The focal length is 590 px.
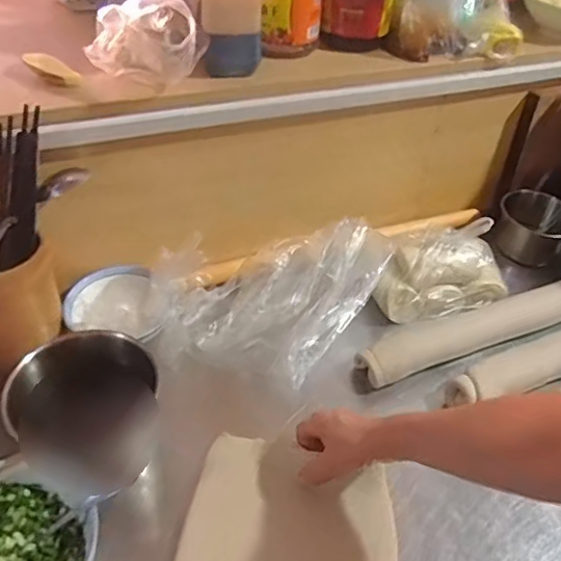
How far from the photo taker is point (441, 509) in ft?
2.218

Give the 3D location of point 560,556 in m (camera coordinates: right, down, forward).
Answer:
(0.303, 0.296, 0.643)

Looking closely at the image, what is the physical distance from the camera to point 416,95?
0.865 m

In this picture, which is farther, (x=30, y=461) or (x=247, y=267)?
(x=247, y=267)

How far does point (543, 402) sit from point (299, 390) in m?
0.375

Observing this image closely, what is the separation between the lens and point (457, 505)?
68.0 cm

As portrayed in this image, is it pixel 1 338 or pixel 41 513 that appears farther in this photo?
pixel 1 338

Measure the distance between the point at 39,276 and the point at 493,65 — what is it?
0.730 m

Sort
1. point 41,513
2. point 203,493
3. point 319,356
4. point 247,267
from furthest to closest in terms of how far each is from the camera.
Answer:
point 247,267
point 319,356
point 203,493
point 41,513

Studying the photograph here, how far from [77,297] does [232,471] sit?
30.5 cm

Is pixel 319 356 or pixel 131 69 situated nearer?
pixel 131 69

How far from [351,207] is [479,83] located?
0.290m

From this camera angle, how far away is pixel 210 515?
656mm

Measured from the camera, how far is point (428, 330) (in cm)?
88.2

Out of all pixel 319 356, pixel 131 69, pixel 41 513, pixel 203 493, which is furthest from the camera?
pixel 319 356

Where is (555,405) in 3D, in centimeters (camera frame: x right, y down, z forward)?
(21.8, 9.9, 46.3)

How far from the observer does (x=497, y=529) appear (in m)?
0.664

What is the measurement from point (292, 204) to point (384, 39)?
295 mm

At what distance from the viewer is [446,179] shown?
1.029 meters

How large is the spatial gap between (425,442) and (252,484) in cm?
21.8

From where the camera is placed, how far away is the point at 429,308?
34.80 inches

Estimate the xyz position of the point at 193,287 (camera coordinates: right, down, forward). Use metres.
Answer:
(-0.122, 0.007, 0.858)

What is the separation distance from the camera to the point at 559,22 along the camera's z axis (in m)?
0.977
